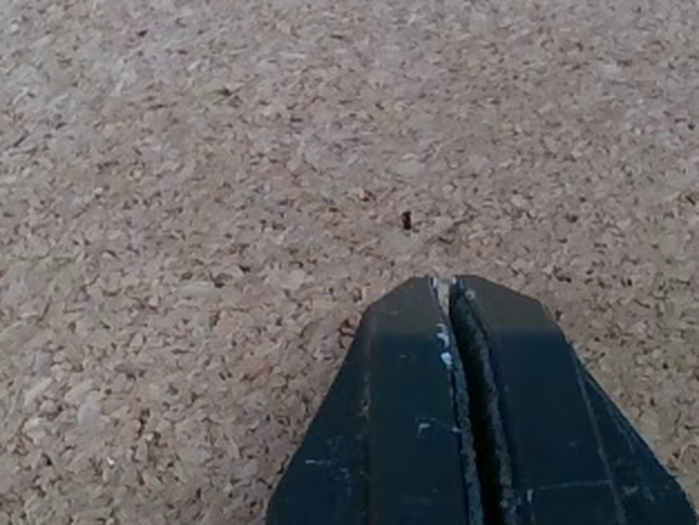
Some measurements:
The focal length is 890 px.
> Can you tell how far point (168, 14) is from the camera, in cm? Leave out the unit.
15.4
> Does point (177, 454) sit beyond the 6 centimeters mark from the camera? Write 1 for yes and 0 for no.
1
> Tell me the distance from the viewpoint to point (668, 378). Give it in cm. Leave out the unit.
10.6
